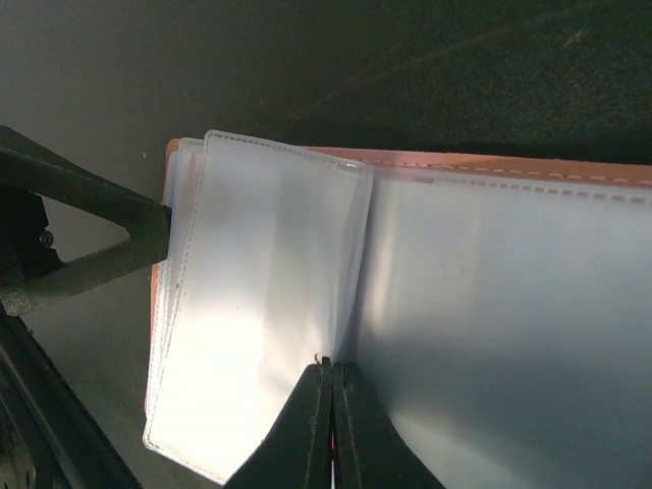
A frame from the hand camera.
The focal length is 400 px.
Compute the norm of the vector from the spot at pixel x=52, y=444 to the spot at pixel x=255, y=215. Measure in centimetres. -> about 22.9 cm
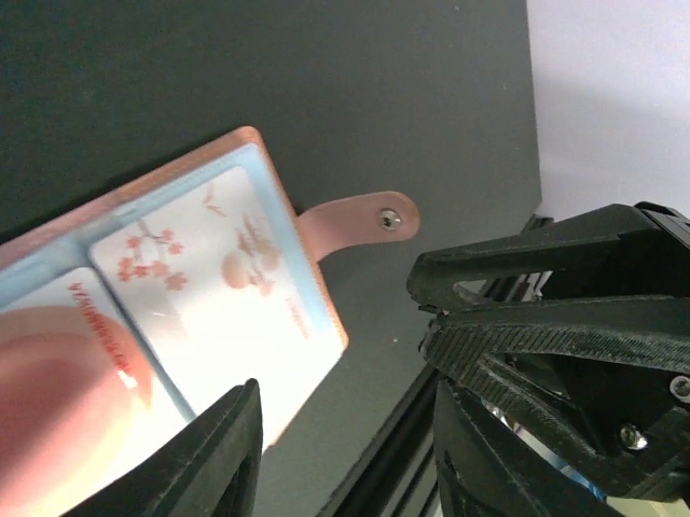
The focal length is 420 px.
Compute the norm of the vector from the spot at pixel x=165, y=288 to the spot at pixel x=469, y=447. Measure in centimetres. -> about 8.9 cm
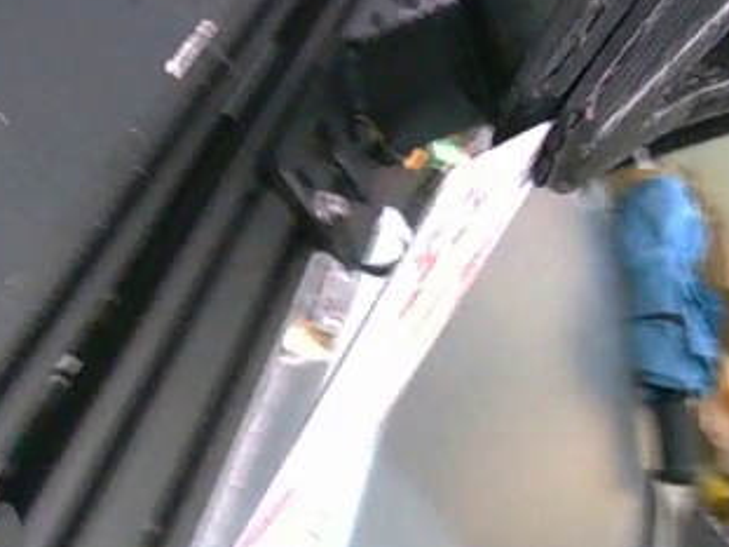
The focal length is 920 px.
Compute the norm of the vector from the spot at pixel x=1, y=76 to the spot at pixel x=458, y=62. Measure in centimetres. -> about 21.0 cm
